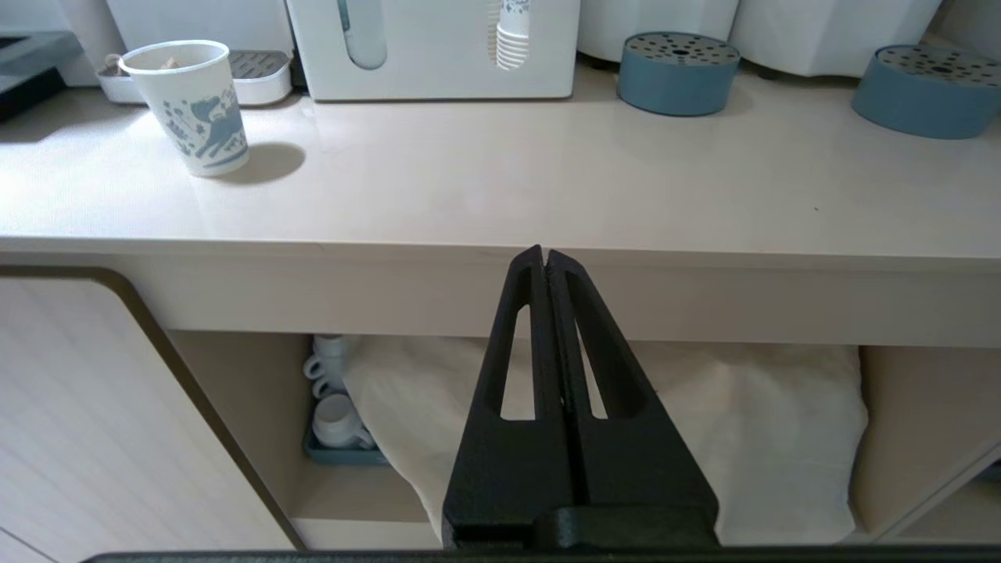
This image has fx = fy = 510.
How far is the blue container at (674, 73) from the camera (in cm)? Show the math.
Real span ~ 10.8 cm
Opposite edges: (621, 66), (731, 81)
Apparent span = sqrt((731 - 621)**2 + (81 - 66)**2) = 111 px
Distance from the camera = focal length * real span / apparent span = 510 * 10.8 / 111 = 49.6 cm
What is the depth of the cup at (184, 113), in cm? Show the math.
Real span ~ 10.4 cm
Opposite edges: (170, 42), (197, 175)
Apparent span = sqrt((197 - 170)**2 + (175 - 42)**2) = 136 px
Distance from the camera = focal length * real span / apparent span = 510 * 10.4 / 136 = 39.0 cm
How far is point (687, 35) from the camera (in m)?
0.557
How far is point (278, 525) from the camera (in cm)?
67.1
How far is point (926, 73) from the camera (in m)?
0.478
